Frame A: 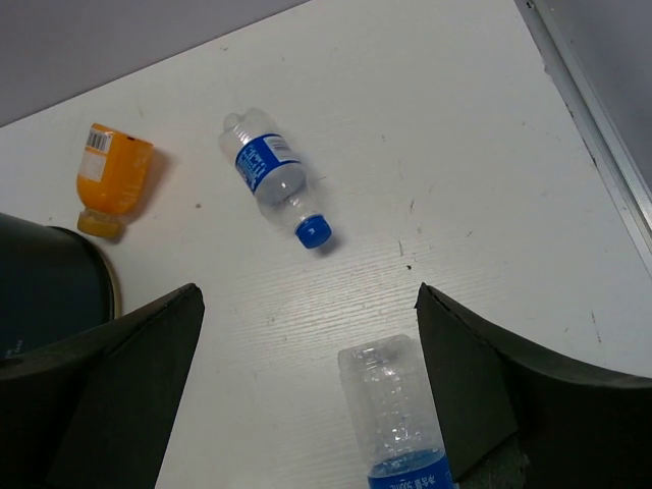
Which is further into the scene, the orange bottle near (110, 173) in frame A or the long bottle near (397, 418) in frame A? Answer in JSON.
{"estimate": "orange bottle"}
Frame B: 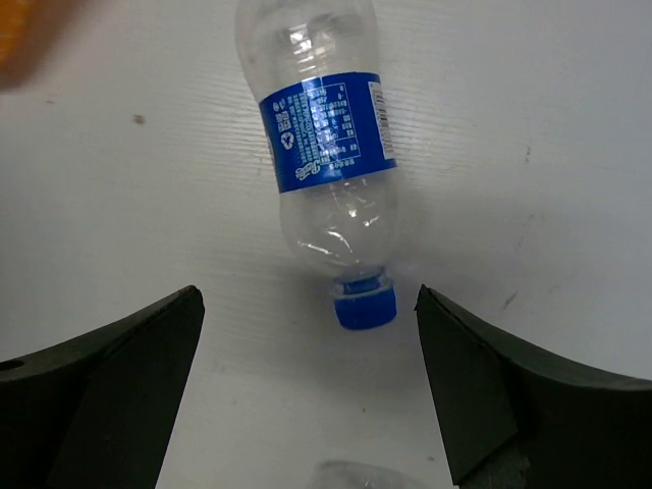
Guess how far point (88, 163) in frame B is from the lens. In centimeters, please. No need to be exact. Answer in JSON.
{"estimate_cm": 24}
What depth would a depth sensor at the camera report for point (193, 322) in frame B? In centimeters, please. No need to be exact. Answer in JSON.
{"estimate_cm": 14}
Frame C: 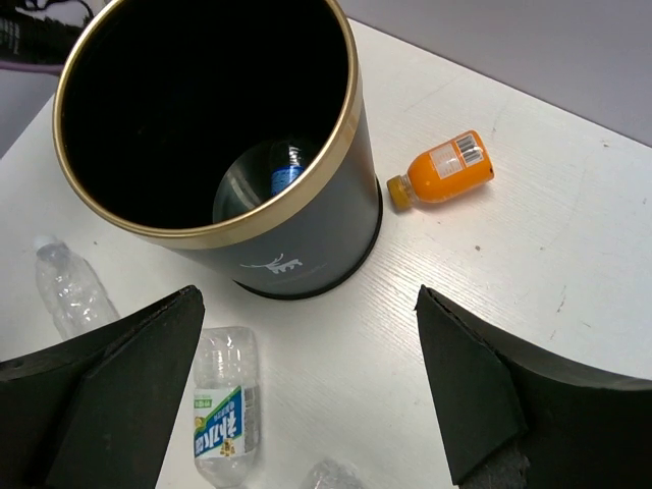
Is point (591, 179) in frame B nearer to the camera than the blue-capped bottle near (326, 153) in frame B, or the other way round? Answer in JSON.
{"estimate": "blue-capped bottle near (326, 153) in frame B"}
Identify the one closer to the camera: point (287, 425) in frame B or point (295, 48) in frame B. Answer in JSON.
{"estimate": "point (295, 48) in frame B"}
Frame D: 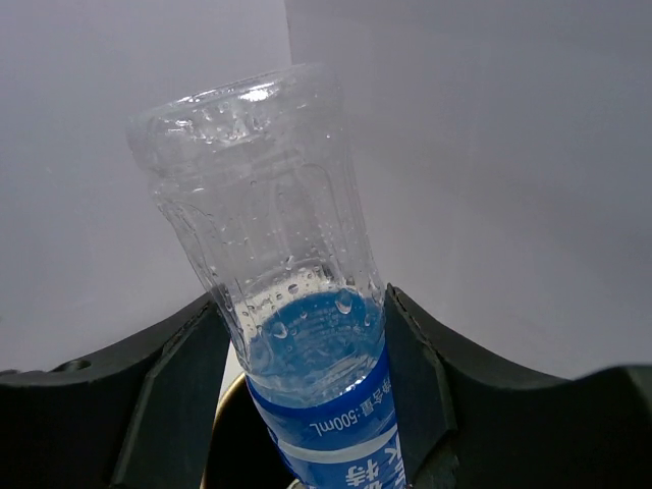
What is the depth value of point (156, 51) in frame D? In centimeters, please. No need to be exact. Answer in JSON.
{"estimate_cm": 58}
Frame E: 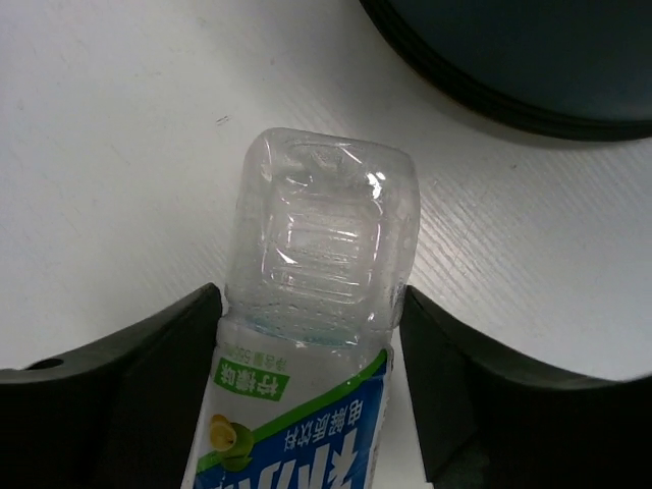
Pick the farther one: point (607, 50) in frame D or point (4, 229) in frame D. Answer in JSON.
{"estimate": "point (4, 229) in frame D"}
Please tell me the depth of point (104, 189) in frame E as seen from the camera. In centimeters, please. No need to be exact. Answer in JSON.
{"estimate_cm": 19}
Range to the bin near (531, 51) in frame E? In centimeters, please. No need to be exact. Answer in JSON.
{"estimate_cm": 13}
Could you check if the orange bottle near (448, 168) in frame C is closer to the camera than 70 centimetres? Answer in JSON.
{"estimate": true}
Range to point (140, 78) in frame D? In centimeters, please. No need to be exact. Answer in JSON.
{"estimate_cm": 58}
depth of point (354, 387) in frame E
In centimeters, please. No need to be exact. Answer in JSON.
{"estimate_cm": 12}
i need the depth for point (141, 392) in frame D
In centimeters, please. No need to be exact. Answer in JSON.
{"estimate_cm": 7}
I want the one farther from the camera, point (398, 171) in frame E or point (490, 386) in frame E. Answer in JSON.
{"estimate": "point (398, 171) in frame E"}
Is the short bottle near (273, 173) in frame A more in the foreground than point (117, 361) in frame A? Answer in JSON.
{"estimate": false}
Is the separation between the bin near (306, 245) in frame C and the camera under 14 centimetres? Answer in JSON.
{"estimate": false}
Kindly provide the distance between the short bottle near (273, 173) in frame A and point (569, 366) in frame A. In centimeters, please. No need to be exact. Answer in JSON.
{"estimate_cm": 32}
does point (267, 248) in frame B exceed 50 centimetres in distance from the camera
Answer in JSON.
{"estimate": false}
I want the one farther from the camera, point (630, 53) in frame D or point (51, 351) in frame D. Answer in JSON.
{"estimate": "point (51, 351) in frame D"}
